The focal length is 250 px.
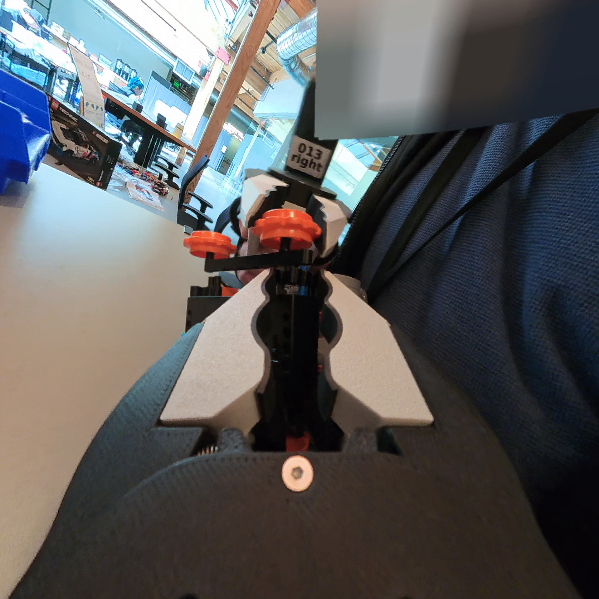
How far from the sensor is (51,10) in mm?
4006

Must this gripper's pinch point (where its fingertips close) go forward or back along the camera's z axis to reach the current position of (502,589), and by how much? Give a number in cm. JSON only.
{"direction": "back", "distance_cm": 11.5}

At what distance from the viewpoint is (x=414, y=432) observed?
0.06 m

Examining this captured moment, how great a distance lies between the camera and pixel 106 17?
4.30 metres

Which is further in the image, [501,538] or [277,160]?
[277,160]

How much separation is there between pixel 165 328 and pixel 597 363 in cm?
32.7

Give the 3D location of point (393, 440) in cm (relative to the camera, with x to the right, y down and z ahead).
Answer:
(2.2, 3.3, 6.0)

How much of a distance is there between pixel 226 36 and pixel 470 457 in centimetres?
668.0

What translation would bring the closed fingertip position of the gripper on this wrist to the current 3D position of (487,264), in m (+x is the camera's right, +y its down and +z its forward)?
(0.123, -0.008, 0.013)

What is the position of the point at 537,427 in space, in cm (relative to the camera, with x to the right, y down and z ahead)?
(12.7, 6.8, 13.4)

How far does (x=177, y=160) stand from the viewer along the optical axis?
3.85 meters

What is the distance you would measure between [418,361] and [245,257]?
4.17 inches

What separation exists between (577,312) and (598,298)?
10 millimetres

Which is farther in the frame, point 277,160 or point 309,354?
point 277,160

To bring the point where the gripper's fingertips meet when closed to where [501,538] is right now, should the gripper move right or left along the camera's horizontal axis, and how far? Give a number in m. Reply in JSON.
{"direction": "right", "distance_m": 0.033}

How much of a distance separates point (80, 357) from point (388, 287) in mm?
256

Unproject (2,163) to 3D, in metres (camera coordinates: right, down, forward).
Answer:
(-0.332, -0.152, 0.280)

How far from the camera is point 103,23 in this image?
4302 millimetres

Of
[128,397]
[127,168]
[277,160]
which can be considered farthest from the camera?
[277,160]

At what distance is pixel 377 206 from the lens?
10.11 inches

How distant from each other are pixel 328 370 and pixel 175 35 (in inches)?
283.36

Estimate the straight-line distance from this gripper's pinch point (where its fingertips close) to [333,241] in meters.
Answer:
0.03

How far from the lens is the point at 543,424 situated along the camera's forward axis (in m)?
0.13

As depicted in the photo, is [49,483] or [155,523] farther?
[49,483]

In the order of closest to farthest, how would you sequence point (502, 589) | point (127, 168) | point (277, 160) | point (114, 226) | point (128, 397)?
1. point (502, 589)
2. point (128, 397)
3. point (114, 226)
4. point (127, 168)
5. point (277, 160)

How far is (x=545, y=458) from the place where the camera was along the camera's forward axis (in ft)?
0.43

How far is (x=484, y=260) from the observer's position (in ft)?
0.55
